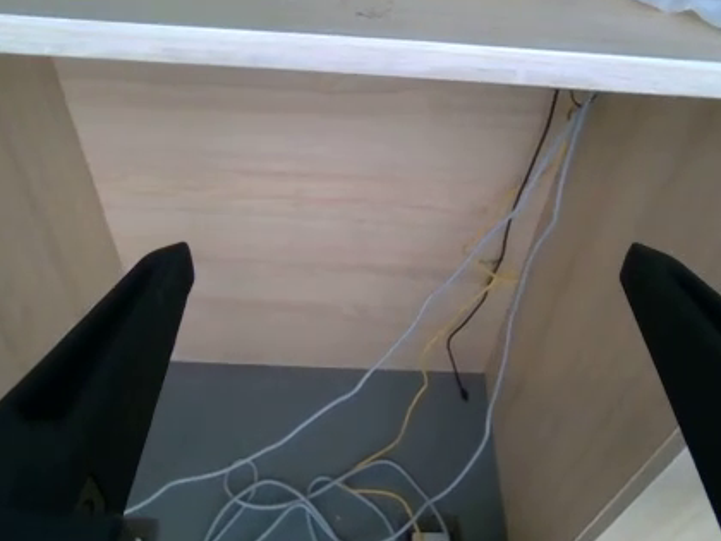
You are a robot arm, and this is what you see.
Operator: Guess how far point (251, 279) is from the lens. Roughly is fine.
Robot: 1.03 meters
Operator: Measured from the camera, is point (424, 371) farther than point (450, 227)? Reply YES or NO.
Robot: YES
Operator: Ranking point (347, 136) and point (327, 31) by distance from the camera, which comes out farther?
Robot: point (347, 136)
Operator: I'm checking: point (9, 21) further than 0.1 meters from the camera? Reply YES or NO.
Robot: YES
